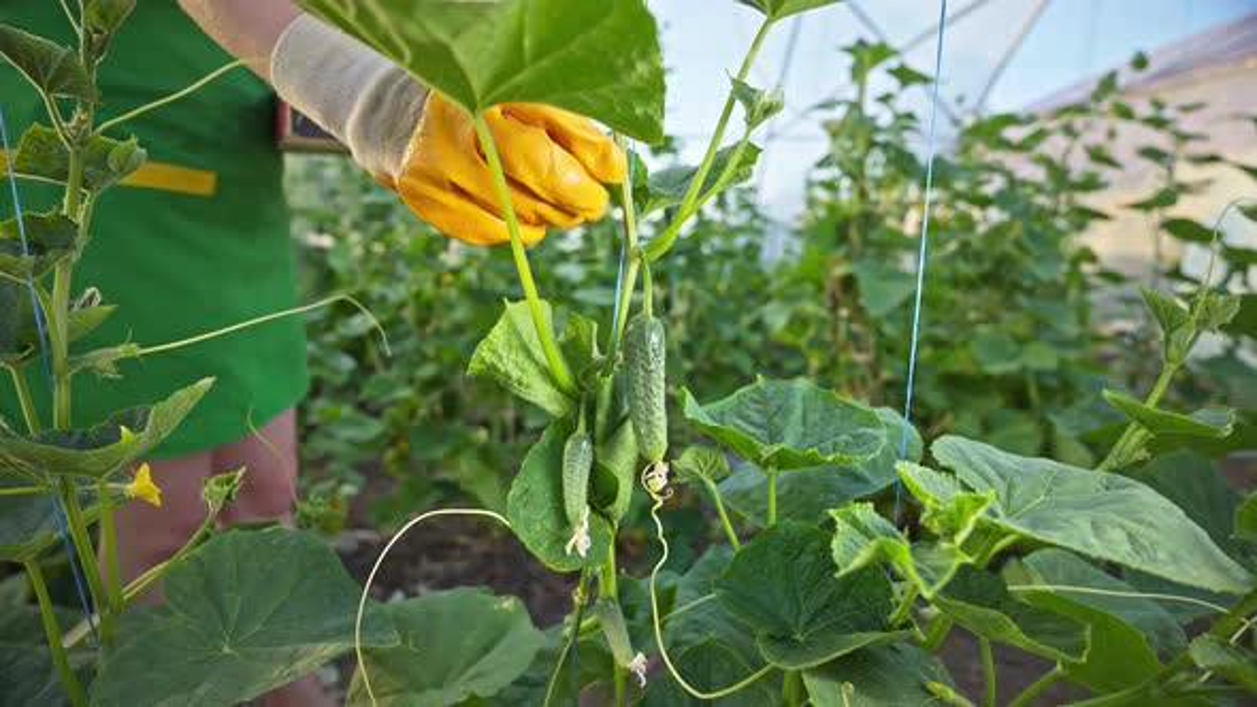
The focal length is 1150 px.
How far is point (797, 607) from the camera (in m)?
0.667
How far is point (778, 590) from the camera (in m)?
0.670
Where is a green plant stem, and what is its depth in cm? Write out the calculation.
Position in the image: (523, 260)
Opposite edges: (478, 116), (567, 392)
Apparent size = √((567 − 478)² + (392 − 116)²) = 290 px
True size ≈ 15.6 cm
Distance from the camera = focal length × true size ÷ apparent size = 1150 × 15.6 ÷ 290 = 61.9 cm
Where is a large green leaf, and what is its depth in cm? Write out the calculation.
Position in the image: (789, 424)
Opposite edges: (684, 412), (885, 435)
Apparent size = √((885 − 684)² + (435 − 412)²) = 202 px
True size ≈ 12.9 cm
Distance from the camera = focal length × true size ÷ apparent size = 1150 × 12.9 ÷ 202 = 73.4 cm
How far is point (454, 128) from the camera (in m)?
0.678
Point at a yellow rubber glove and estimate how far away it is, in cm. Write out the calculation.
Position in the image: (446, 139)
Opposite edges: (271, 62), (603, 211)
Apparent size = √((603 − 271)² + (211 − 62)²) = 364 px
True size ≈ 22.0 cm
Distance from the camera = focal length × true size ÷ apparent size = 1150 × 22.0 ÷ 364 = 69.5 cm
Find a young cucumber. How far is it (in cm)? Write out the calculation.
Position in the image: (646, 386)
Opposite edges: (644, 316), (653, 461)
Apparent size = √((653 − 644)² + (461 − 316)²) = 145 px
True size ≈ 7.5 cm
Distance from the camera = focal length × true size ÷ apparent size = 1150 × 7.5 ÷ 145 = 59.5 cm
